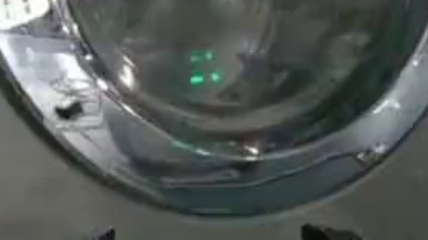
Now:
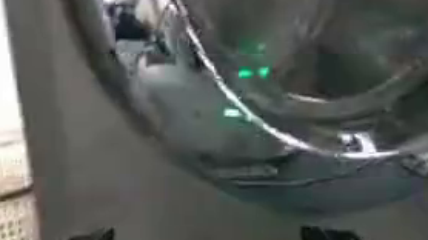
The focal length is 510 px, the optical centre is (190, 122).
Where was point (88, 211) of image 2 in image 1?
[13, 239]
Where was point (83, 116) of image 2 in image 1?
[0, 143]
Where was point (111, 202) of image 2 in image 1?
[35, 228]
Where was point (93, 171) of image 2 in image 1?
[14, 198]
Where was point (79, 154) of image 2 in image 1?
out of view
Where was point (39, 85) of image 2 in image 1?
out of view
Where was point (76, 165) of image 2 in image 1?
out of view
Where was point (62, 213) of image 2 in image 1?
out of view
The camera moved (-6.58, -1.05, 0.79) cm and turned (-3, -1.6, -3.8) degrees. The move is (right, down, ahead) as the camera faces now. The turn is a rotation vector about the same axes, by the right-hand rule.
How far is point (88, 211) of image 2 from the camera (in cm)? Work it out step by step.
Same point in image 1: (13, 239)
Lens distortion: small
Without the rotation = (13, 239) rotated by (3, 1.6, 3.8) degrees = (24, 199)
Parallax in x = 24 − 88 = -64 px
Pixels from centre = 24 − 190 = -166 px
Depth = (focal length × move right − pixels from centre × move ahead) ÷ parallax = (510 × (-6.58) − (-166) × 0.79) ÷ (-64) = (-3355.8 − (-131.14)) ÷ (-64) = -3224.66 ÷ (-64) = 50.4 cm
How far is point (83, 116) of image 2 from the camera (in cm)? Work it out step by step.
Same point in image 1: (0, 143)
Lens distortion: small
Without the rotation = (0, 143) rotated by (3, 1.6, 3.8) degrees = (16, 104)
Parallax in x = 16 − 83 = -67 px
Pixels from centre = 16 − 190 = -174 px
Depth = (focal length × move right − pixels from centre × move ahead) ÷ parallax = (510 × (-6.58) − (-174) × 0.79) ÷ (-67) = (-3355.8 − (-137.46)) ÷ (-67) = -3218.34 ÷ (-67) = 48.0 cm
